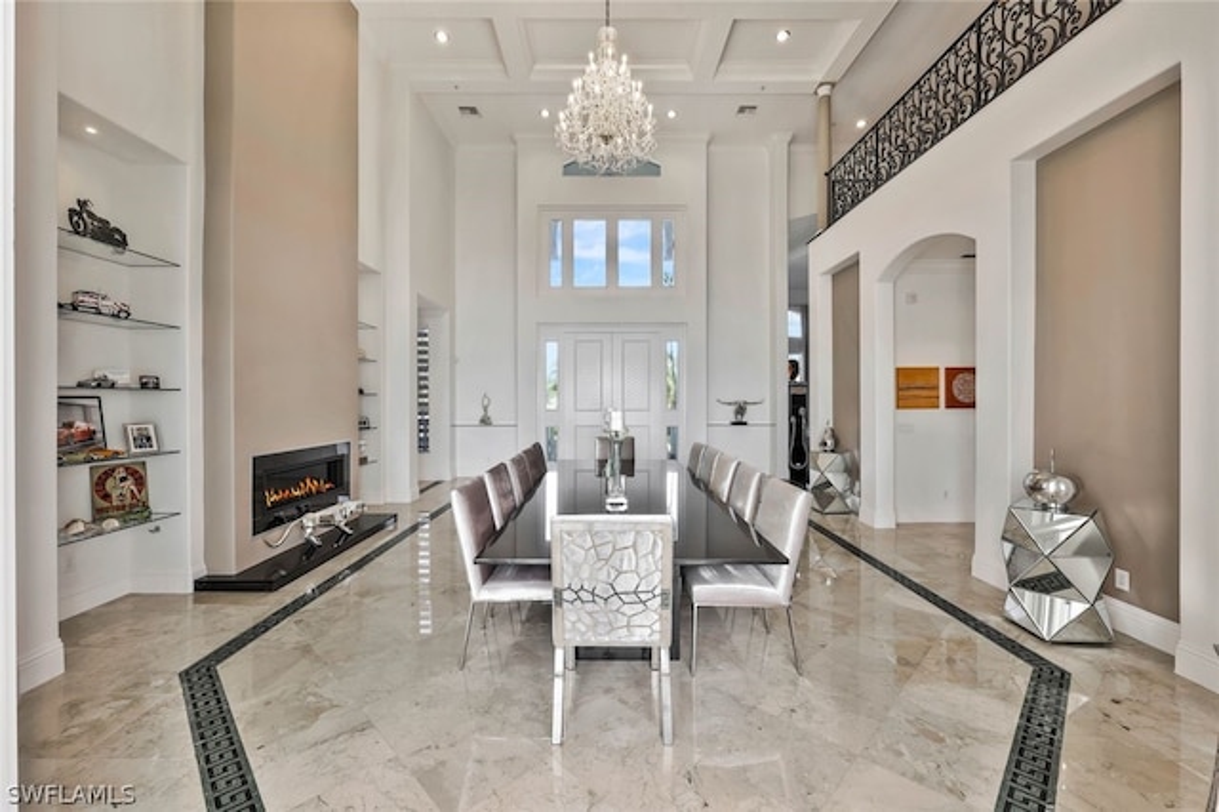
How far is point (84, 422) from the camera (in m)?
3.207
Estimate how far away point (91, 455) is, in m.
3.104
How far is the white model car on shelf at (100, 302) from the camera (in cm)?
315.6
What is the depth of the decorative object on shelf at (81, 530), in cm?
304.7
